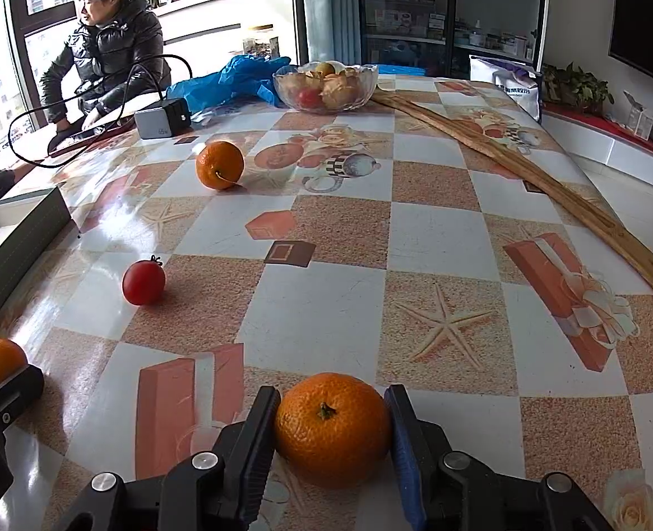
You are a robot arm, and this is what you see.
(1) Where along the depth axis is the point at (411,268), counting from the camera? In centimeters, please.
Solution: Depth: 17.6 cm.
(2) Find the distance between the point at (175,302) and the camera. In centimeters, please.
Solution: Looks like 16.7 cm.
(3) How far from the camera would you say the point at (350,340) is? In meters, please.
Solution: Around 0.145 m.
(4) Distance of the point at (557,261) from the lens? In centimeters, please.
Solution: I'd estimate 17.5 cm.
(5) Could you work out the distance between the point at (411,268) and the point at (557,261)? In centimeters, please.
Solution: Looks like 9.5 cm.
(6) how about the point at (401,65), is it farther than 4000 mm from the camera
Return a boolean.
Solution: False
